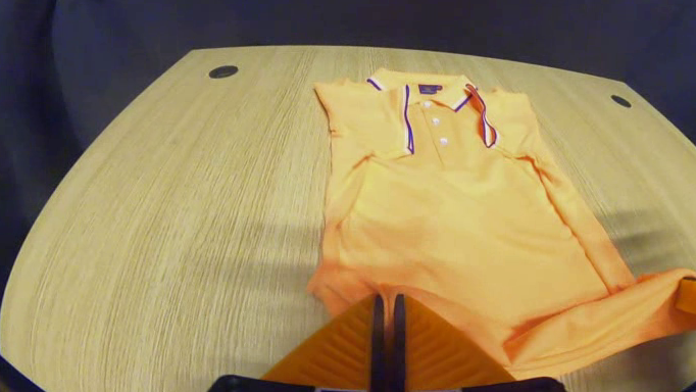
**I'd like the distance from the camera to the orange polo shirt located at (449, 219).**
about 30.2 cm

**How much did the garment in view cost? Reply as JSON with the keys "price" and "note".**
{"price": null, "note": "The price can't be told from the photo."}

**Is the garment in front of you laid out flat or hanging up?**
It is laid out mostly flat on the tabletop, with some creases and folds.

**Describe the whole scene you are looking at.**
A yellow-orange polo shirt with dark-trimmed edges and pale buttons lies on a light wood-grain table that has two dark round fittings near its far corners. Your orange and black gripper jaws reach in from the bottom edge, and a dark backdrop is behind the table. Part of another orange object is visible at the right edge, by the end of the fabric.

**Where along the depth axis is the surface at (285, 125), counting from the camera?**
about 41.5 cm

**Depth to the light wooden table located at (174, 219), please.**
about 30.0 cm

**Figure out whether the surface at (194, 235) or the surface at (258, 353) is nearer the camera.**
the surface at (258, 353)

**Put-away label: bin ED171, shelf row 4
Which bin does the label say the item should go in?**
Bin ED171

